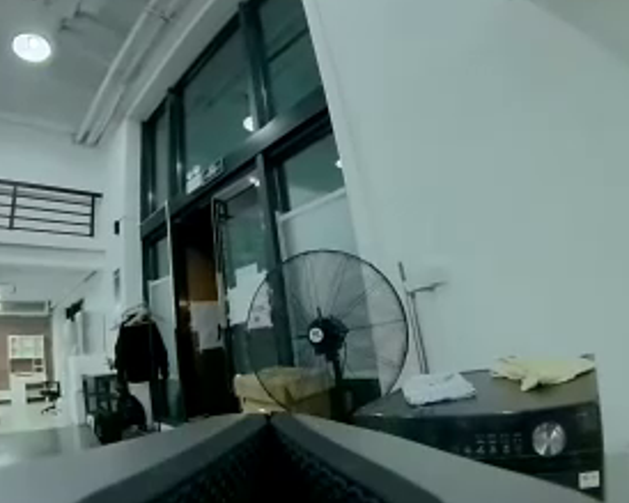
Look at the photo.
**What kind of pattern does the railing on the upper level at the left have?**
It has dark bars running across it in horizontal lines.

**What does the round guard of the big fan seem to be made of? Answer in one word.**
Metal

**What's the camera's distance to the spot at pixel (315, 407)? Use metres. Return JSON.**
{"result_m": 1.86}

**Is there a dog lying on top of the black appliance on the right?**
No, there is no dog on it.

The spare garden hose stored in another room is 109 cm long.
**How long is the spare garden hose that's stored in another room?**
109 cm

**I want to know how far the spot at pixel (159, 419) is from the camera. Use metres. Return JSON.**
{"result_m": 3.70}

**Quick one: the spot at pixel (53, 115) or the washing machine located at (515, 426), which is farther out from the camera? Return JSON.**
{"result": "spot at pixel (53, 115)"}

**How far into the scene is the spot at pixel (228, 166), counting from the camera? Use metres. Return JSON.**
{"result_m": 3.07}

